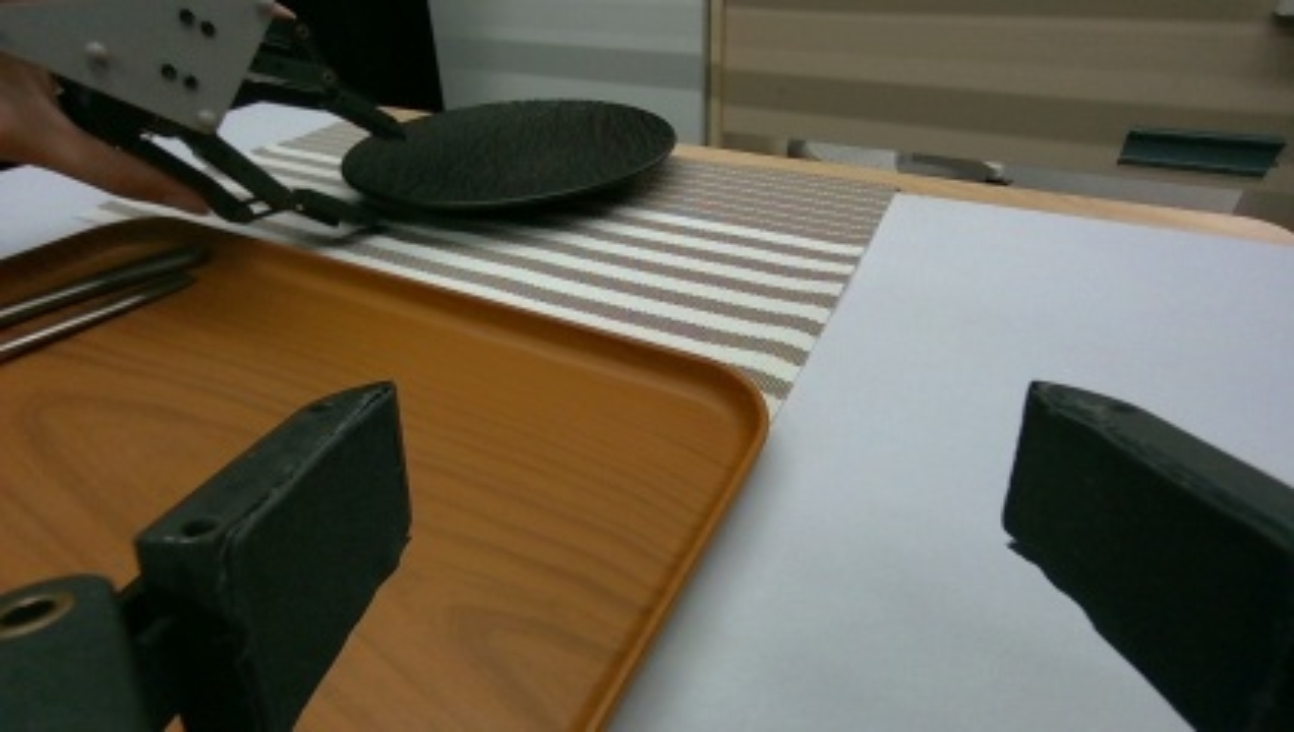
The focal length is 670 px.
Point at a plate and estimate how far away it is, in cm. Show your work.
Pixel: (535, 150)
Edges: (342, 171), (677, 138)
Size in pixels = sqrt((677 - 342)**2 + (171 - 138)**2) = 337 px
Physical size ~ 20.5 cm
Depth = focal length * physical size / size in pixels = 670 * 20.5 / 337 = 40.8 cm
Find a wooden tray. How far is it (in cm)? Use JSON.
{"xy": [587, 434], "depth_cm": 22.3}
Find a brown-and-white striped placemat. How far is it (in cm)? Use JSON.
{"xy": [697, 263], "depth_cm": 32.6}
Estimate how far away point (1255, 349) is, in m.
0.254
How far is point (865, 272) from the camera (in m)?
0.313
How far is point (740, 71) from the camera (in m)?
1.418
